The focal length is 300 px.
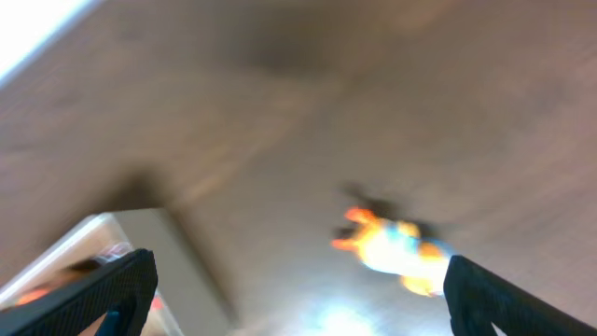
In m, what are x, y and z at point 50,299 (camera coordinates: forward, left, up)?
(0.062, 0.051, -0.027)

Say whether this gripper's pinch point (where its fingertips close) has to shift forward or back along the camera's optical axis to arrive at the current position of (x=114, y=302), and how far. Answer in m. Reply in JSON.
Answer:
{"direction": "back", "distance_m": 0.019}

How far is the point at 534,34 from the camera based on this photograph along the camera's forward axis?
0.347m

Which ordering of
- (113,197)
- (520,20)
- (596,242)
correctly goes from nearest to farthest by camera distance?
(596,242)
(520,20)
(113,197)

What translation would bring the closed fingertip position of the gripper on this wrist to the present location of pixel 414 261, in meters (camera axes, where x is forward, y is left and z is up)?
(0.212, -0.121, -0.062)

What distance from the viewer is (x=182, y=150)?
40.6 centimetres

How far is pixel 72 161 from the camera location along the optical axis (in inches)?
17.03

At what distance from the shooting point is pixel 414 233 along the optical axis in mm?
348

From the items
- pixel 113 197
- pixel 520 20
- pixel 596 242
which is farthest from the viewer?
pixel 113 197

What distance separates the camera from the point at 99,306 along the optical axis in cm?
7.1

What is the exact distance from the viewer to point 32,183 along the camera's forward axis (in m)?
0.440

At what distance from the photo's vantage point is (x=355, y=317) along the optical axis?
351 millimetres

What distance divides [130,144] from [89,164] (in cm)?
7.0

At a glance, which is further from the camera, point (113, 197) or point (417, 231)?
point (113, 197)

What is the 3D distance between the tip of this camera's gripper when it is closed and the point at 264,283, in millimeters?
300

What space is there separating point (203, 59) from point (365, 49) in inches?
8.50

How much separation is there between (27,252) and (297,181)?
1.328 ft

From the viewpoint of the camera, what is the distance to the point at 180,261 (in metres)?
0.350

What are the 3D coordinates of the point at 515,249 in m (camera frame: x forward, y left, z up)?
(0.330, -0.242, -0.091)

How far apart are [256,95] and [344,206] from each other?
7.13 inches

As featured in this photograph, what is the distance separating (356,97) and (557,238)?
269 millimetres

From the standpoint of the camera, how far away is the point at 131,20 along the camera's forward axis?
1.438 feet

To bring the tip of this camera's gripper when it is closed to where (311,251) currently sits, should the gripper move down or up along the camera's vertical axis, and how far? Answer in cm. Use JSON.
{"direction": "down", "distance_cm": 6.8}

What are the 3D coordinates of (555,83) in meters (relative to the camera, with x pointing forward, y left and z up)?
(0.339, -0.293, 0.094)

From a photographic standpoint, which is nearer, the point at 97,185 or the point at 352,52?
the point at 352,52

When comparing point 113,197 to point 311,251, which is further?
point 113,197

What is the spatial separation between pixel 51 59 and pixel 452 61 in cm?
56.8
